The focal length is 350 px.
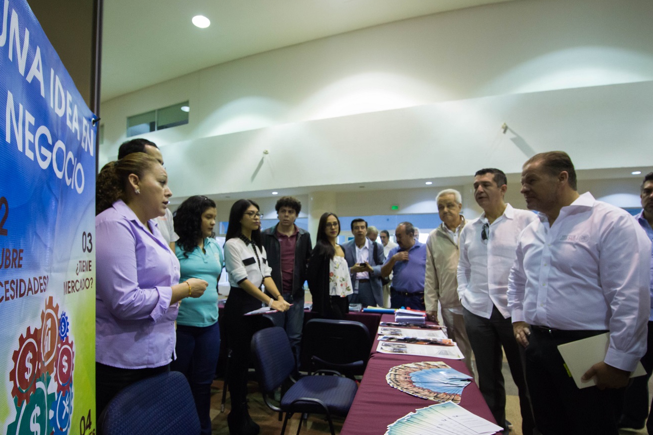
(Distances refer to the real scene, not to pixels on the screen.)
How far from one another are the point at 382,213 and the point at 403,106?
6.61ft

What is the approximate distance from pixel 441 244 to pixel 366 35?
4884mm

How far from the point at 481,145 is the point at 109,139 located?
8445mm

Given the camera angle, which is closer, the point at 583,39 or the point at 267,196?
the point at 583,39

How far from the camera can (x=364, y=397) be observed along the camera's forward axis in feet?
3.97

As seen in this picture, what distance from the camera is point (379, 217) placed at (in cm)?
702

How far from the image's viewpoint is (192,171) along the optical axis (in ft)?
23.8

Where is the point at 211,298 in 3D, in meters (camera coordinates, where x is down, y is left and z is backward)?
(0.46, 0.65, -1.99)

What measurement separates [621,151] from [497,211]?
385cm

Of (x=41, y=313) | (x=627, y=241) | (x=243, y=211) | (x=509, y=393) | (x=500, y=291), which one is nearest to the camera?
(x=41, y=313)

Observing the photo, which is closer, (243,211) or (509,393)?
(243,211)

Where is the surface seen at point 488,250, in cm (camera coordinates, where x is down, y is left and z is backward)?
(20, -99, -215)

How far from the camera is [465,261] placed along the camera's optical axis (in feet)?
7.79

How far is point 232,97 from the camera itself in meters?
7.15

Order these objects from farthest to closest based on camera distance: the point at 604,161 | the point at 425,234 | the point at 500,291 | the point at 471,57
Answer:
the point at 425,234, the point at 471,57, the point at 604,161, the point at 500,291

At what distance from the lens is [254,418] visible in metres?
2.56

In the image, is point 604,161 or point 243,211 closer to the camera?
point 243,211

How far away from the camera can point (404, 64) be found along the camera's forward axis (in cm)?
593

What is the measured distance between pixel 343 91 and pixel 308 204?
222 cm

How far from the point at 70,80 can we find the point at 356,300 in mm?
3905

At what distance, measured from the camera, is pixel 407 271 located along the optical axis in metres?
3.50

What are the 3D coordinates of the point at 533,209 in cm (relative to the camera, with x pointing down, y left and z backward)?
(-4, -97, -164)

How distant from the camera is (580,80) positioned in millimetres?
5055
